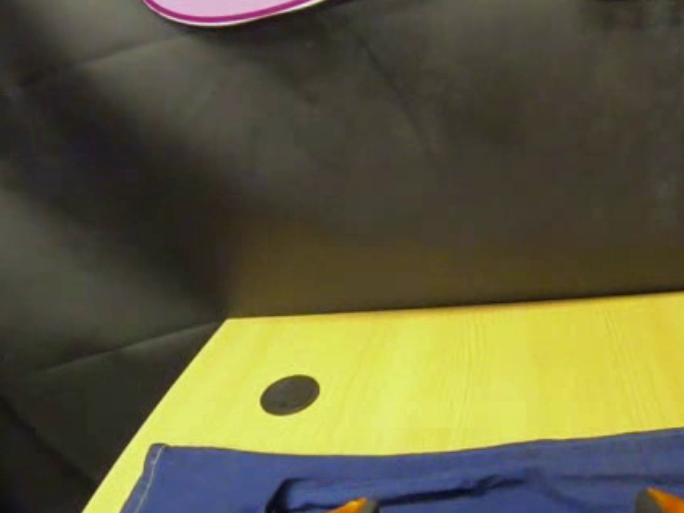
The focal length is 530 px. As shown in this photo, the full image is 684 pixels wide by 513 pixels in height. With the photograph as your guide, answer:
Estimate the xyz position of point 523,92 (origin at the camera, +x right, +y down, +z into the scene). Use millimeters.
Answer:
(138, -154, 381)

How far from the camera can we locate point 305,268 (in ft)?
1.79

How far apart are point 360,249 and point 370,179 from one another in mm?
85

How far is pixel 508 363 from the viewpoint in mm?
417

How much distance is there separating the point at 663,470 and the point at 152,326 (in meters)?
0.58

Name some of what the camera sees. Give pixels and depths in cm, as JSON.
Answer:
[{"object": "yellow table", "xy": [631, 352], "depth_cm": 38.2}, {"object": "jeans", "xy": [597, 510], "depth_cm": 25.0}]

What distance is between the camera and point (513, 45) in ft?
1.19

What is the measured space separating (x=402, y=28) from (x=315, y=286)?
1.008 feet

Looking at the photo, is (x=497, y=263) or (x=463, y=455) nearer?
(x=463, y=455)

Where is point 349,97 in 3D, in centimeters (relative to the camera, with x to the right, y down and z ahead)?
(-0.1, -15.4, 42.8)

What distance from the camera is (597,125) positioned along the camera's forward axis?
376 millimetres

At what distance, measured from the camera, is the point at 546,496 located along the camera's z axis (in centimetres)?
27.4

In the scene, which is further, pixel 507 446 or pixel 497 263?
pixel 497 263

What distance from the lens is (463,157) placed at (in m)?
0.43

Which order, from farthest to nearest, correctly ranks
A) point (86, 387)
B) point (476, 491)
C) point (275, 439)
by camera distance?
point (86, 387) → point (275, 439) → point (476, 491)

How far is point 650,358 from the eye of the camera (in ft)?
1.21

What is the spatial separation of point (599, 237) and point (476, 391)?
20.1cm

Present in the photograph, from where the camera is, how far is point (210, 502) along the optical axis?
0.34 m
